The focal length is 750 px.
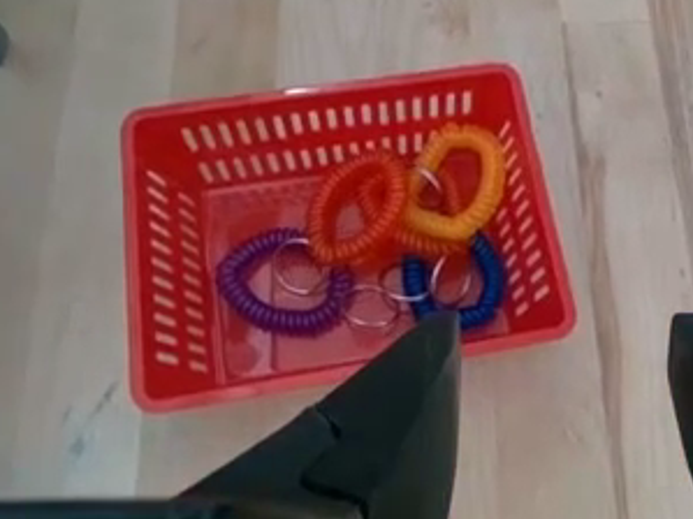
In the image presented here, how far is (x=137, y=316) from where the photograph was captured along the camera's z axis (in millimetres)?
274

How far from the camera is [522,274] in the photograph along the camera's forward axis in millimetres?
300

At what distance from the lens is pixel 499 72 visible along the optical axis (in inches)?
11.45

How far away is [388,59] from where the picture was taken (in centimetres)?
36.3

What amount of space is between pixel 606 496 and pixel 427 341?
0.785 ft

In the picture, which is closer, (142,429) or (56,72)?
(142,429)

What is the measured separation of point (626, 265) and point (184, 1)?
24.8cm

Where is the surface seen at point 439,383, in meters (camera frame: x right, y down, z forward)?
(0.011, 0.014, 0.084)

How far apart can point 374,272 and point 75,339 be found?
0.405ft

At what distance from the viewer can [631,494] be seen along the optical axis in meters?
0.295

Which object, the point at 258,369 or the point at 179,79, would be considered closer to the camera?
the point at 258,369

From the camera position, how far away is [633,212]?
0.330 metres

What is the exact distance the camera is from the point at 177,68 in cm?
37.0

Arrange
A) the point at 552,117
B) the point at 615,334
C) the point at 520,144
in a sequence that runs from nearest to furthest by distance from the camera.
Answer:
1. the point at 520,144
2. the point at 615,334
3. the point at 552,117

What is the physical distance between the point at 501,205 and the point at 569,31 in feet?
0.368

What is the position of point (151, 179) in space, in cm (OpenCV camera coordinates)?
(-7.2, -3.1, 30.4)

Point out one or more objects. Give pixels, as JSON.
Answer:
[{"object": "red mesh basket", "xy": [193, 246]}]

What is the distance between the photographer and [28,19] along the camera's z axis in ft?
1.258
